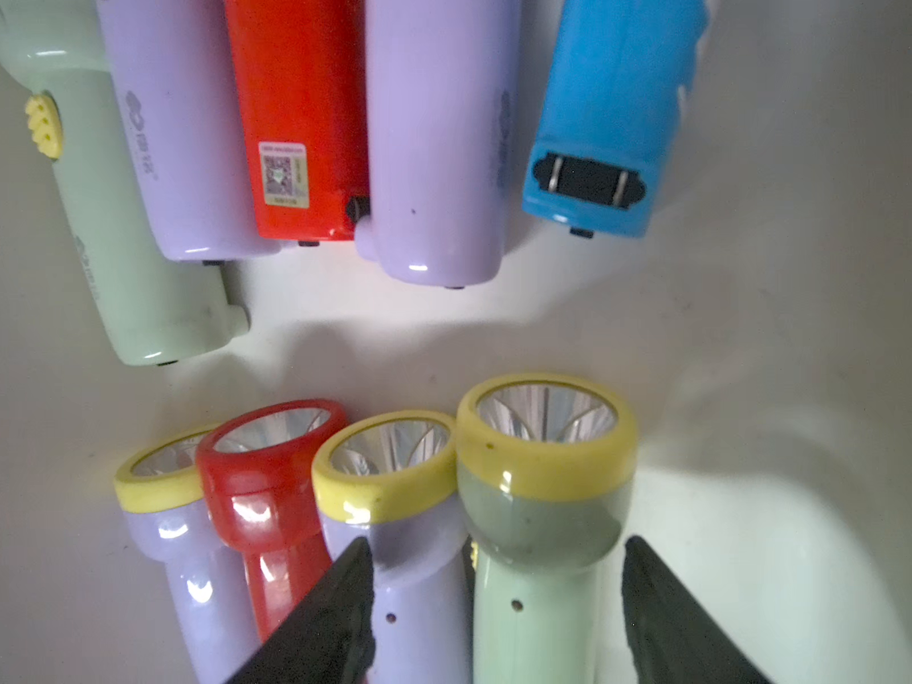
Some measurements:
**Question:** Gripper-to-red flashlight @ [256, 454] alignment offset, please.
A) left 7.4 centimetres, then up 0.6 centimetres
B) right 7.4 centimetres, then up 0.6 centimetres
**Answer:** A)

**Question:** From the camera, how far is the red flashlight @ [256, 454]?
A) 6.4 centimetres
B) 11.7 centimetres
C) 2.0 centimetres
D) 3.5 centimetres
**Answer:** B)

